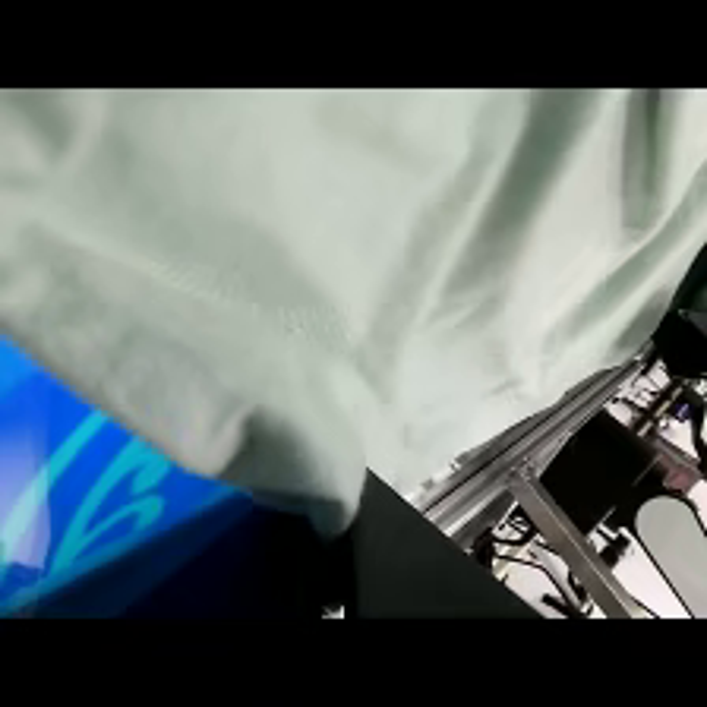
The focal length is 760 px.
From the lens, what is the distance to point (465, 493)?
57.3 centimetres

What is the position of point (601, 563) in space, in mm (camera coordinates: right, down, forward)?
(204, 149, 568)

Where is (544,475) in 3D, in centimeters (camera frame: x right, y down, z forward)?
(21.1, 10.8, 74.6)

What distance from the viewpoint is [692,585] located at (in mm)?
679

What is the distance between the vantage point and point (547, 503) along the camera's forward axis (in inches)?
23.48

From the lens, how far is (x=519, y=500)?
60.4cm

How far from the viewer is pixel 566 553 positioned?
1.879ft

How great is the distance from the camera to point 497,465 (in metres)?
0.61

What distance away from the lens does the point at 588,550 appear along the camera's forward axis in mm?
571

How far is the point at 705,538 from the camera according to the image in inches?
26.35

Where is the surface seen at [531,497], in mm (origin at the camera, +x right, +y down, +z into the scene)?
(160, 104, 599)

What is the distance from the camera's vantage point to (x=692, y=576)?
0.68 metres
